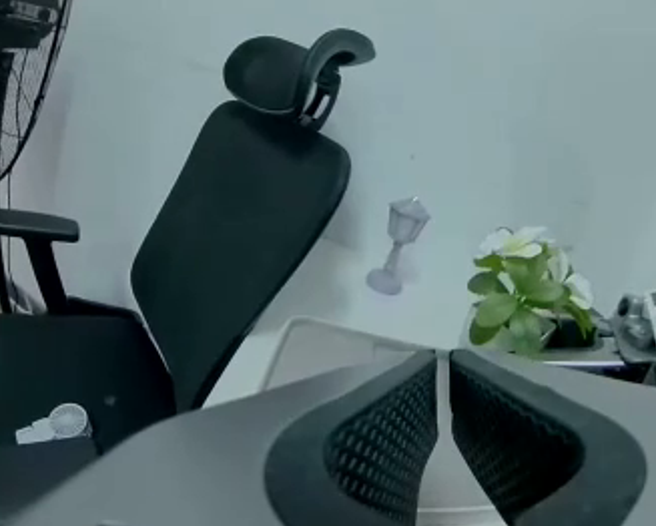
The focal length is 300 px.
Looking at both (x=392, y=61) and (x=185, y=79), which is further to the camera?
(x=185, y=79)

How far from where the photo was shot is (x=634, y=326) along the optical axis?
163 mm

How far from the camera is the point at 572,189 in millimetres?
576

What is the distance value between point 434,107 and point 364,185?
0.244 m

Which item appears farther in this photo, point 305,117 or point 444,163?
point 444,163

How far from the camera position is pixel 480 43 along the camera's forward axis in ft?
1.667

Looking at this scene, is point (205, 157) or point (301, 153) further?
point (205, 157)

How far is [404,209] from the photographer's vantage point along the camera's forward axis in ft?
1.694

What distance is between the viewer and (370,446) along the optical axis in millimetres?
79

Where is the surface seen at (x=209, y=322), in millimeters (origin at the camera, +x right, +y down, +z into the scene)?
(-156, 79, 419)

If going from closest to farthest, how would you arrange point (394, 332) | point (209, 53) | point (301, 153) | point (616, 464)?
1. point (616, 464)
2. point (301, 153)
3. point (394, 332)
4. point (209, 53)

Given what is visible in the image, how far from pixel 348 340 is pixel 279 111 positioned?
306mm

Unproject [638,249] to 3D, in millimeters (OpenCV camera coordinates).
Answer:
(891, 5, 585)

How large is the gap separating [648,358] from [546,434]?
7.75 inches

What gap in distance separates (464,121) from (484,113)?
5.3 centimetres

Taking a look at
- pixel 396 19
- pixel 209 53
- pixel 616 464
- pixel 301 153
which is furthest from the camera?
pixel 209 53

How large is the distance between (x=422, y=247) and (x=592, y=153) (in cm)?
52.1

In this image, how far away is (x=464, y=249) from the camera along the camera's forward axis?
0.691 meters

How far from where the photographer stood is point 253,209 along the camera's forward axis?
0.408 meters

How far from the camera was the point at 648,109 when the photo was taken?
439mm

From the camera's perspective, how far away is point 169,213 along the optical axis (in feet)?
2.101

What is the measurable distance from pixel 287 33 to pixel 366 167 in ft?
1.201

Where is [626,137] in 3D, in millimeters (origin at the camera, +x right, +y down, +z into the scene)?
(767, -313, 487)
